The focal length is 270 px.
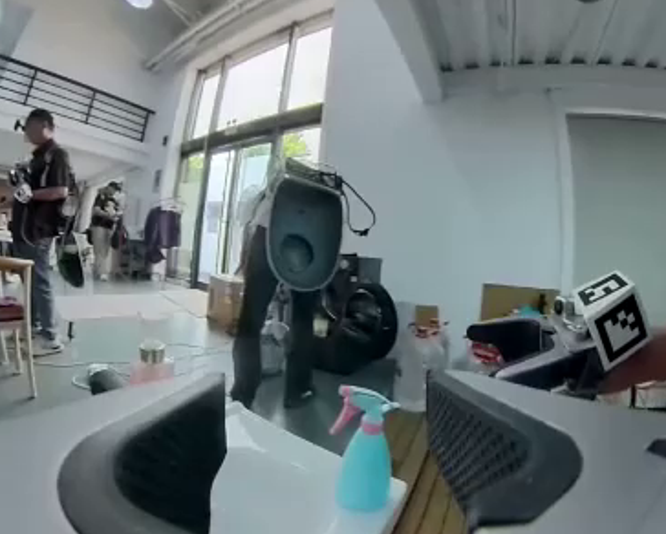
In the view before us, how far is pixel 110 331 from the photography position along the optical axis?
2.15 m

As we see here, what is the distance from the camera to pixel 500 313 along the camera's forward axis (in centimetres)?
219.5

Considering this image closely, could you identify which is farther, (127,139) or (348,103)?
(127,139)

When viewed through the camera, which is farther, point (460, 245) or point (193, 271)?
point (193, 271)

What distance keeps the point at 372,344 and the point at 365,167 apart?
1.94 metres

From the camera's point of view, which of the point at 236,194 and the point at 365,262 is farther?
the point at 236,194

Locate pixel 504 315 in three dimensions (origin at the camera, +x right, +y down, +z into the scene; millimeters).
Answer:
(1466, 440, 2177)

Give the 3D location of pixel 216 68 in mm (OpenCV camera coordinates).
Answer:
(-2606, -4356, 5004)

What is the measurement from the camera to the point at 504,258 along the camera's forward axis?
2.25 metres

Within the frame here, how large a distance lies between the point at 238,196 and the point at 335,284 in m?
3.14

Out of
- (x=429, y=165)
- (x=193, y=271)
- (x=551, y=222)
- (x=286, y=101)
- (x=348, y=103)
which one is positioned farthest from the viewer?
(x=193, y=271)

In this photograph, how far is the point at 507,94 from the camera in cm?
213.7

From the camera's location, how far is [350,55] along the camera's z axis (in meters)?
2.92

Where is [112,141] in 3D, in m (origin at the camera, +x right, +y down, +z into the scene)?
(-4.942, -2.692, 4.862)

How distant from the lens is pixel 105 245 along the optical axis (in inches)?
180.43

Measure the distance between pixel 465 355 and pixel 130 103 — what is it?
800.2 centimetres

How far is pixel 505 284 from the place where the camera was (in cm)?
224.0

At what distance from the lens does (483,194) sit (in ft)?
7.60

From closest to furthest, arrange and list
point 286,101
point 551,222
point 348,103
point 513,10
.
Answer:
point 513,10 < point 551,222 < point 348,103 < point 286,101

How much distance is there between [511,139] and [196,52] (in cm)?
649.5

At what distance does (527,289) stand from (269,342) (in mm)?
2130

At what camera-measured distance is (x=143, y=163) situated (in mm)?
5579

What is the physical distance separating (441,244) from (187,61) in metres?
6.83
